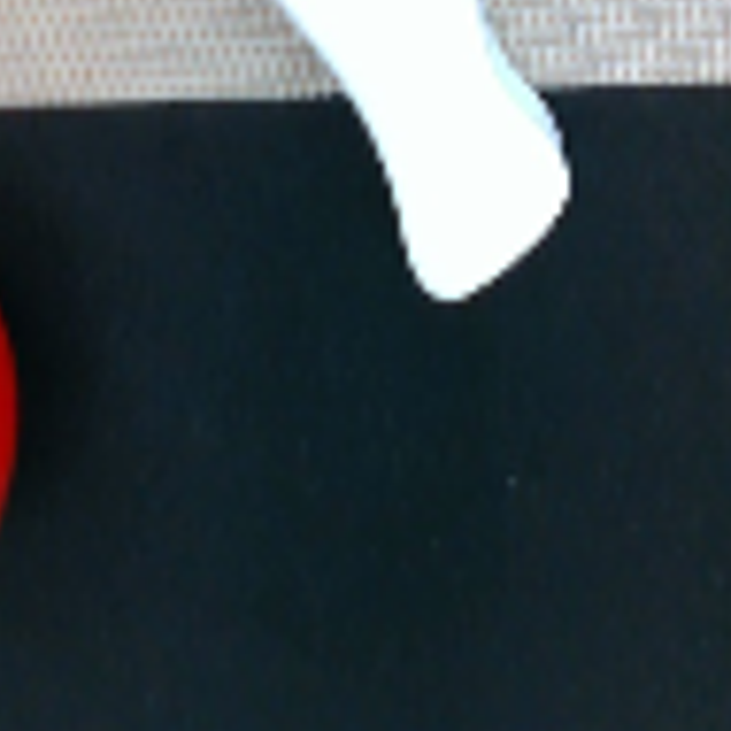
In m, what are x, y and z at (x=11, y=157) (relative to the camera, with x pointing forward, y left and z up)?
(0.151, 0.057, 0.025)

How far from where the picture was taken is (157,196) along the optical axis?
155 millimetres

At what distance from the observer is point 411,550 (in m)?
0.182

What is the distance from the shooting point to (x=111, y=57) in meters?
0.158

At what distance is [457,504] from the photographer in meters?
0.178

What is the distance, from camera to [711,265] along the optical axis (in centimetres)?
16.1

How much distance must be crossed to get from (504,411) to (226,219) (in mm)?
56

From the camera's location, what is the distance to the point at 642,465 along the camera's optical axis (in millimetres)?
174

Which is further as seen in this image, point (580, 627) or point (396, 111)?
point (580, 627)

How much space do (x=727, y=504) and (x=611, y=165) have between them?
0.058 m

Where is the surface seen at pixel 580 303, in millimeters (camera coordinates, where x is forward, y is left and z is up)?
(161, -37, 8)

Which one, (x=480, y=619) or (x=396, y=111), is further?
(x=480, y=619)

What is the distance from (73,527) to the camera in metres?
0.176

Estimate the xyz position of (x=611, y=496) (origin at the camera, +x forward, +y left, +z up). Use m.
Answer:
(0.176, -0.046, -0.018)

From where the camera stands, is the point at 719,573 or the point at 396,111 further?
the point at 719,573

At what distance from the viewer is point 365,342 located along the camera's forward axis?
0.167m

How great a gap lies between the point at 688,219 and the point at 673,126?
12 millimetres

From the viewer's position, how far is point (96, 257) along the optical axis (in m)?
0.158

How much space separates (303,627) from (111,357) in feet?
0.183

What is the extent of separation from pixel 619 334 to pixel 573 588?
0.043m
